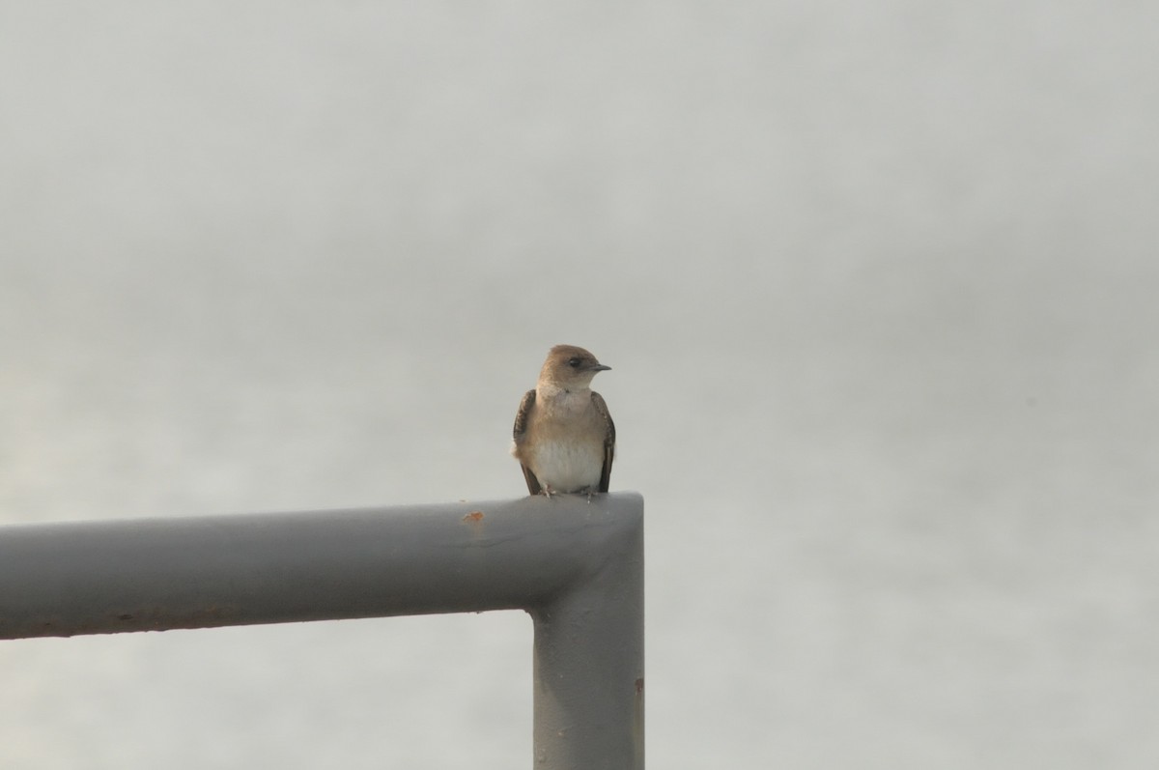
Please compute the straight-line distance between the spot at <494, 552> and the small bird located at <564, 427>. My estimate is 0.463 meters.
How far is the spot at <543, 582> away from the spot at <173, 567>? They're about 0.122 meters apart.
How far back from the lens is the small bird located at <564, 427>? Roughly 1.090 meters.
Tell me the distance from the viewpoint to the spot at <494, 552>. Looks like 0.629 meters.
